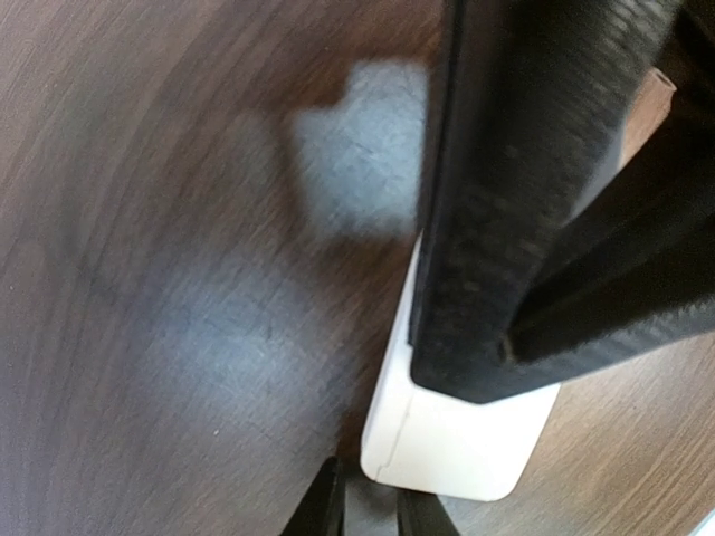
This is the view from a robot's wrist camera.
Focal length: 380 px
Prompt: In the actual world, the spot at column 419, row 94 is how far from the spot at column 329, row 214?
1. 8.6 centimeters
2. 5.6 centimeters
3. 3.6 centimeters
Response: 3

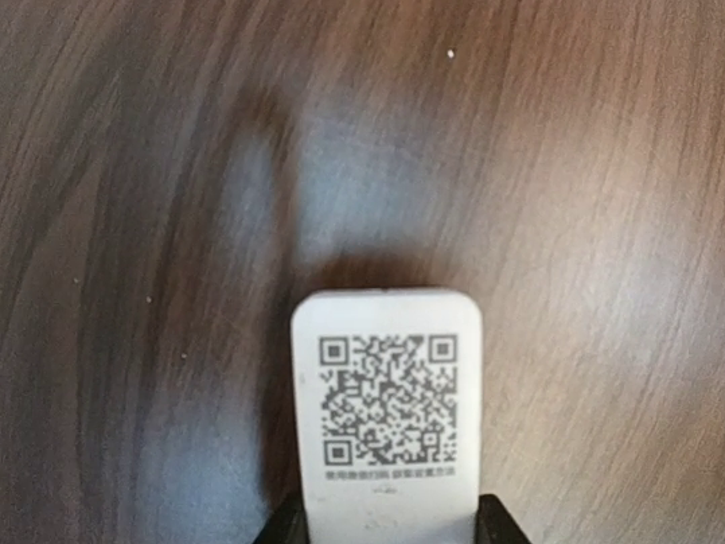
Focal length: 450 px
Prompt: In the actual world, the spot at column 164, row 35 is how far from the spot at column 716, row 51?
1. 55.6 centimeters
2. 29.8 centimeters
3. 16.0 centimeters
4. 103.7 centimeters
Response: 3

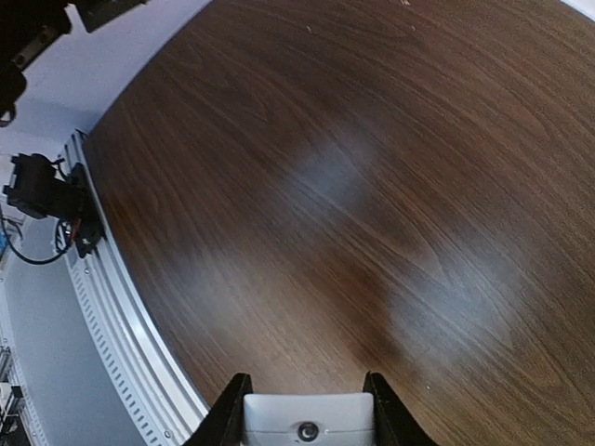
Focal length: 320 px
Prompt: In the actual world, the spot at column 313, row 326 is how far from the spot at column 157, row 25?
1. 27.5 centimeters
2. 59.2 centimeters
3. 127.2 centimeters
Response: 2

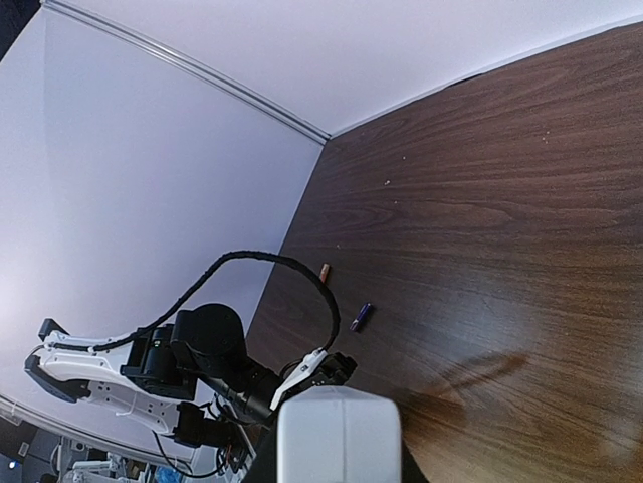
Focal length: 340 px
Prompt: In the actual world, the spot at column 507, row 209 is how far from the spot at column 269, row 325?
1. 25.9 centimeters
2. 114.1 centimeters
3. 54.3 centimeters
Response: 3

